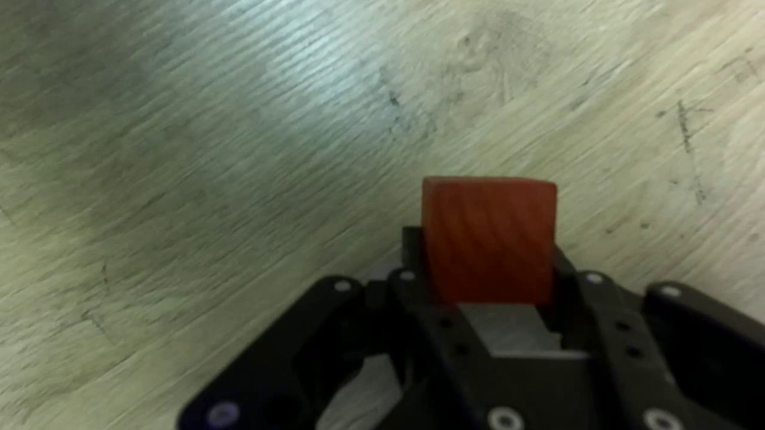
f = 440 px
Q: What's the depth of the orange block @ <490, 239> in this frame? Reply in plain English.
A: From the lens, the orange block @ <490, 239> is about 13.7 cm away.
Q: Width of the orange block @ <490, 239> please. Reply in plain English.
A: The orange block @ <490, 239> is roughly 4.0 cm across.
